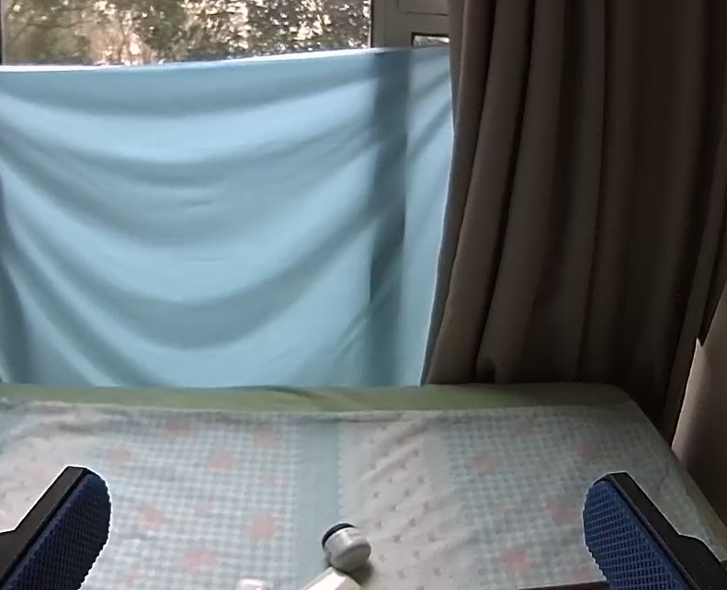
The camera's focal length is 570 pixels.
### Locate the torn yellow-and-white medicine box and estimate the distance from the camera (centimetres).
Not visible

### What depth does the camera see the spot at pixel (426, 364) at?
Approx. 116.4 cm

### The bed sheet at (442, 478) is how far from the camera?
Approx. 85.5 cm

### Can the camera see the blue cloth right now?
Yes

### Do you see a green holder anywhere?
No

